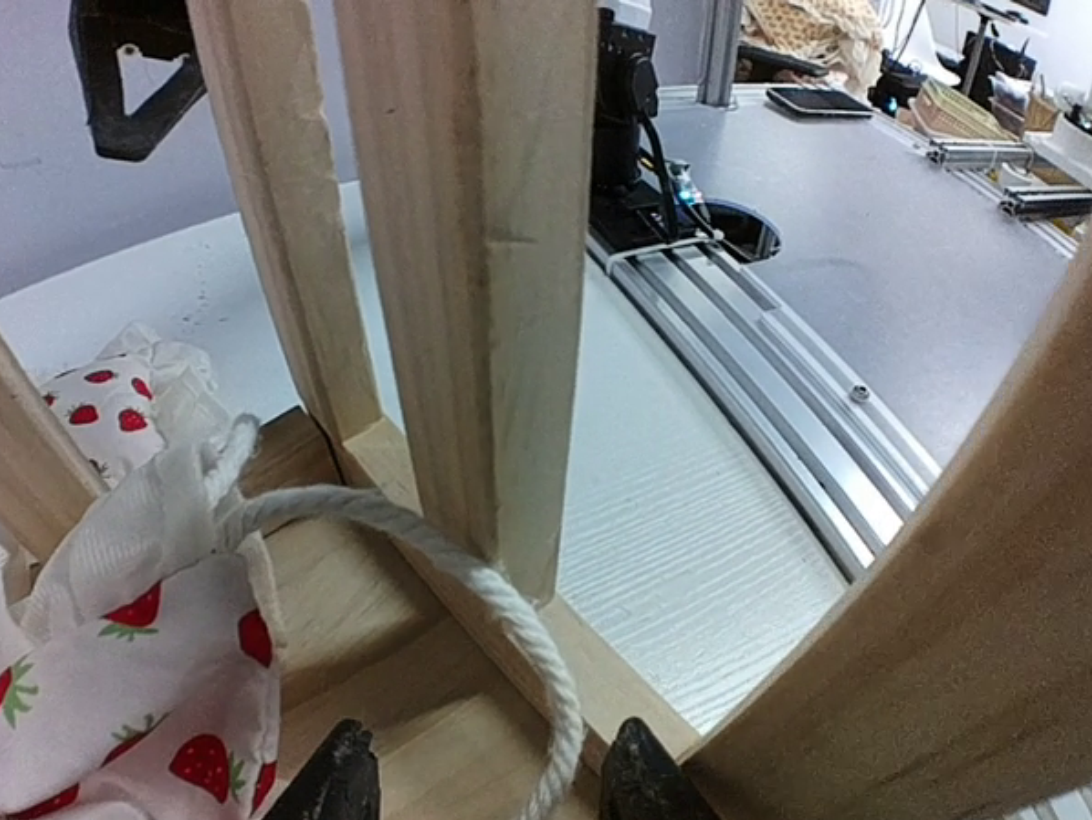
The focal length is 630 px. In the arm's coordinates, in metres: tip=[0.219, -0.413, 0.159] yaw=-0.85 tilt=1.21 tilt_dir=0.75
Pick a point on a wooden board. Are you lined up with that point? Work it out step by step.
Wooden board: pixel (934, 711)
Where the gripper would land if it went straight down: (510, 799)
Gap right in the image ≈ 0.039 m
Gap up in the image ≈ -0.017 m (measured in the arm's xy plane; from this camera angle, the point appears above the landing spot)
Image right, in the arm's axes = (cos(yaw), sin(yaw)) = (cos(-0.85), sin(-0.85)) = (0.660, -0.751)
Image up, in the arm's axes = (-sin(yaw), cos(yaw)) = (0.751, 0.660)
Move = gap right × image right + gap up × image up = 0.039 × (0.660, -0.751) + (-0.017) × (0.751, 0.660) = (0.013, -0.041) m
Goal = tip + move = (0.219, -0.413) + (0.013, -0.041) = (0.232, -0.454) m
Distance to move = √(0.013² + (-0.041)²) = 0.043 m
Lined up (within 0.02 m)? 0.043 ≥ 0.02, so no
